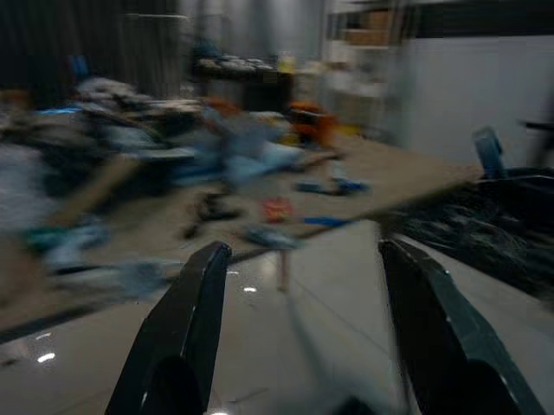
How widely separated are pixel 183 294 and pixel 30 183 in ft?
1.793

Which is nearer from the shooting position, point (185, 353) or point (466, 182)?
point (185, 353)

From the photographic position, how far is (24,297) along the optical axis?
0.364 m

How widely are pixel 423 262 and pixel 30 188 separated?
1.872ft

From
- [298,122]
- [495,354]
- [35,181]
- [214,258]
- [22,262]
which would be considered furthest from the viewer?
[298,122]

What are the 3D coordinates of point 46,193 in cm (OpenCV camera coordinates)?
(-33.1, -1.3, 49.8)

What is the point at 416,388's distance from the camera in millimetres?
80

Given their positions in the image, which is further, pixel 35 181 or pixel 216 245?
pixel 35 181

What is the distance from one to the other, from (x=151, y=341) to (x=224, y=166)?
598 millimetres

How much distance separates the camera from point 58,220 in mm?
469

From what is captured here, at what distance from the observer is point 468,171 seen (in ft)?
2.394

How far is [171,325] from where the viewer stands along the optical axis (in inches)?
2.86

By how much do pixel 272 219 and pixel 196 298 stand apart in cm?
43.0

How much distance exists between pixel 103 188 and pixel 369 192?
1.375 ft

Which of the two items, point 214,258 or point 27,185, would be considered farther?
point 27,185

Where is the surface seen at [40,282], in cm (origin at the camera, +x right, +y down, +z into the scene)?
(-25.9, 8.7, 38.0)

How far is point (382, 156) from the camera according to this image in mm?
824

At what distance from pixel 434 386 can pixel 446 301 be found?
0.018 metres

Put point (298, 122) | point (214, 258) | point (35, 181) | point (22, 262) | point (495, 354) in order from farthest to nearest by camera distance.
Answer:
point (298, 122) → point (35, 181) → point (22, 262) → point (214, 258) → point (495, 354)

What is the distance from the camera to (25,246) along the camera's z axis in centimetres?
42.7

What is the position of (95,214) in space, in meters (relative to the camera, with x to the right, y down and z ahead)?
(-0.275, 0.019, 0.524)

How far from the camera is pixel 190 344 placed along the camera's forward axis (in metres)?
0.071

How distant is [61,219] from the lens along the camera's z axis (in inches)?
18.29
